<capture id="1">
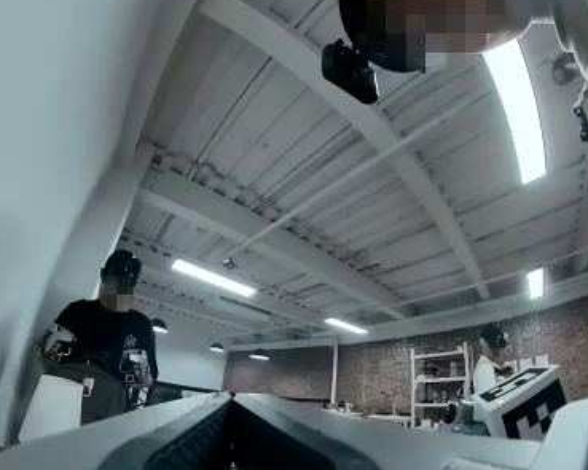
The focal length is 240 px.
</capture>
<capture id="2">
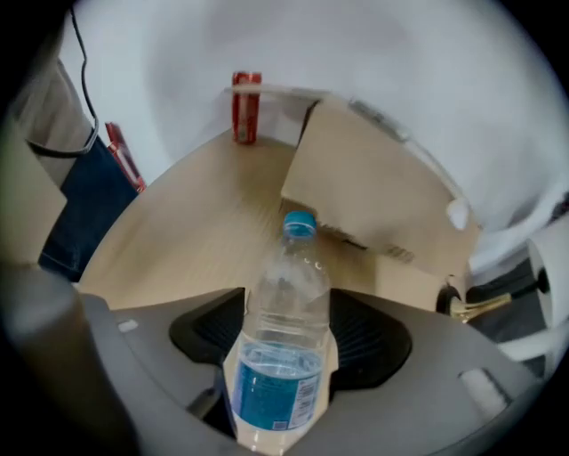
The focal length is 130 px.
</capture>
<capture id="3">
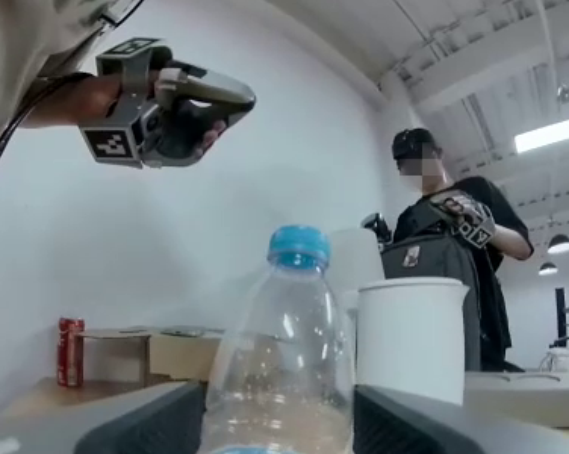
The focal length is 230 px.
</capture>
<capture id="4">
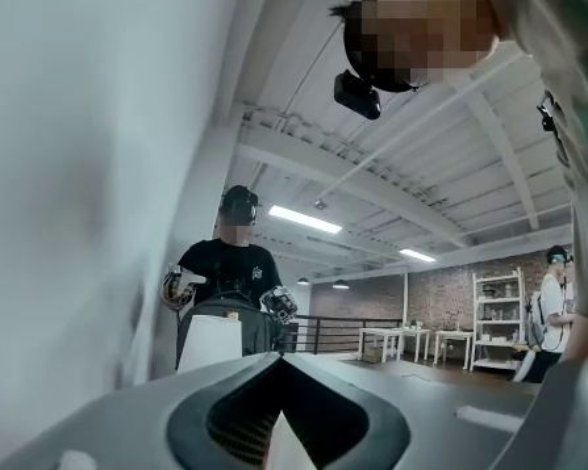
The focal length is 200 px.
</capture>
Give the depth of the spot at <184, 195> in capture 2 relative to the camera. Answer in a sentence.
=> That's 0.32 meters.
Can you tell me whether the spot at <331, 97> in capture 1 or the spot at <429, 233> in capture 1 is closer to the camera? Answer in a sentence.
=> That's the spot at <331, 97> in capture 1.
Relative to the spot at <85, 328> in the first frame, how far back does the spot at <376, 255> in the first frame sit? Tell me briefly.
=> 2.87 meters.
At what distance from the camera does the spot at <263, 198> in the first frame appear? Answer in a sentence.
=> It's about 2.63 meters away.
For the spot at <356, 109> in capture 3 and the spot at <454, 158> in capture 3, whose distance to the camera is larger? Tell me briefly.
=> Farther: the spot at <454, 158> in capture 3
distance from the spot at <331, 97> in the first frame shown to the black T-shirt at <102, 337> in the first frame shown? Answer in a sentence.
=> I get 1.72 meters.
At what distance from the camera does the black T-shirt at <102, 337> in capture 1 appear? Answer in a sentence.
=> I'd estimate 0.70 meters.
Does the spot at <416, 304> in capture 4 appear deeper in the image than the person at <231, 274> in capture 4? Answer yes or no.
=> Yes
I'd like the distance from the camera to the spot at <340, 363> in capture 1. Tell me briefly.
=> Close to 5.23 meters.
